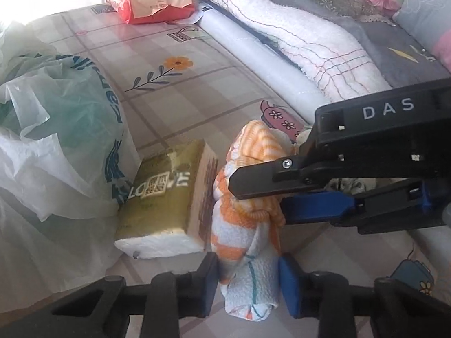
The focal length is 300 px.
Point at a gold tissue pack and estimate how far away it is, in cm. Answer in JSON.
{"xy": [164, 204], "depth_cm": 15.7}
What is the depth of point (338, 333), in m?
0.065
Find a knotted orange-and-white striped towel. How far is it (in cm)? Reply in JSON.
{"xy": [246, 236], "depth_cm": 15.1}
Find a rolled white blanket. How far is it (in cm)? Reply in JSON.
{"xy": [278, 29], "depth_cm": 36.1}
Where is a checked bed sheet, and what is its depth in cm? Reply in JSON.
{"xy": [148, 49], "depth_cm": 36.1}
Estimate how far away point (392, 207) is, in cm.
17.2
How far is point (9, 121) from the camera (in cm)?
12.6
